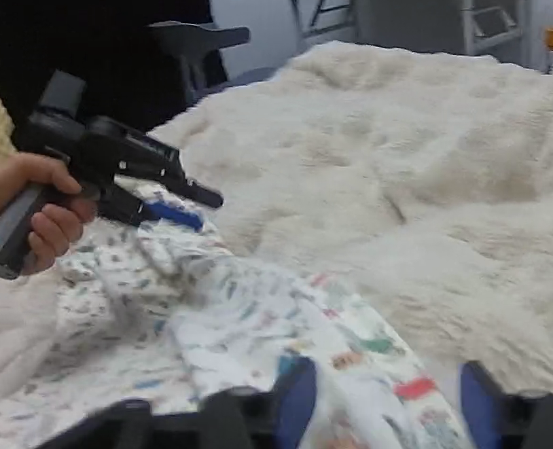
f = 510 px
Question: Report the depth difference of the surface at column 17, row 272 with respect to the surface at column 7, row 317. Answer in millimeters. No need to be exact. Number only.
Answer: -219

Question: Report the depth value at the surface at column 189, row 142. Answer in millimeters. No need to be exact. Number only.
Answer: 932

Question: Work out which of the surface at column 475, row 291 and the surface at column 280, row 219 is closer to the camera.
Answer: surface at column 475, row 291

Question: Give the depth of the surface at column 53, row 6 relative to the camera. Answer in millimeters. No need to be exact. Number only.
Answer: 1790

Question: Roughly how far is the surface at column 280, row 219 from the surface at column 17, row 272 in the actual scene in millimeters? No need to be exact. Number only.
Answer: 313

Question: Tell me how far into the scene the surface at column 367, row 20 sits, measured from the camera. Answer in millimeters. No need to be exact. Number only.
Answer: 2093

